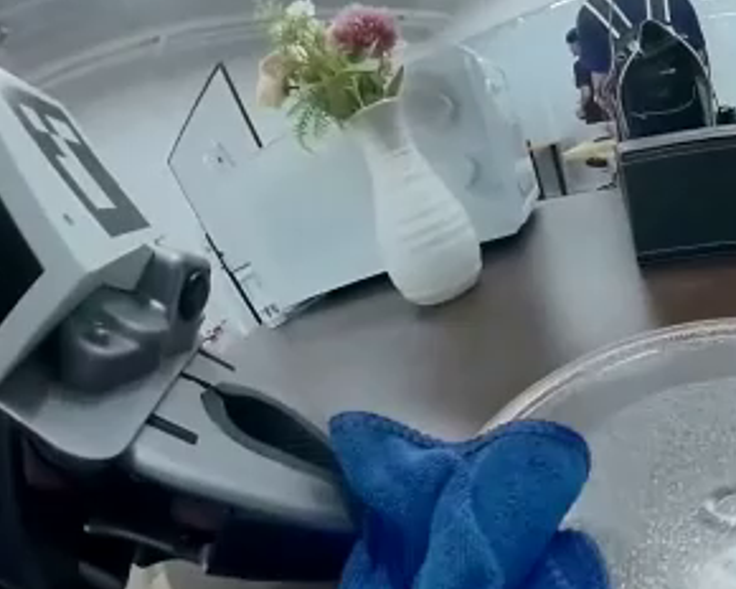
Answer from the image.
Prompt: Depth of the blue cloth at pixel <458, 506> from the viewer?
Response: 3.7 inches.

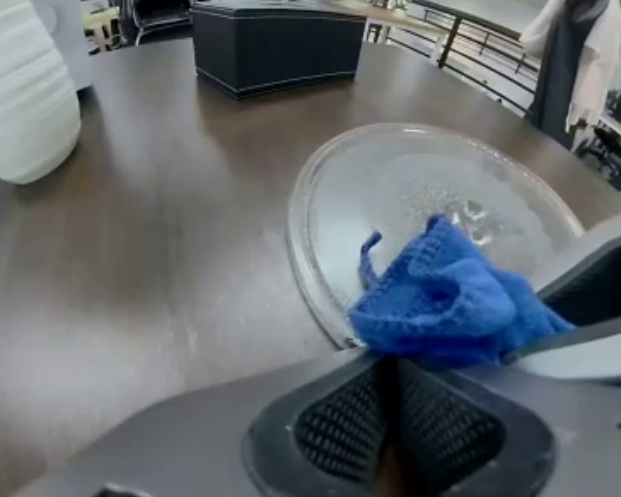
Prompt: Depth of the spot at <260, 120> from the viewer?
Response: 9.7 inches.

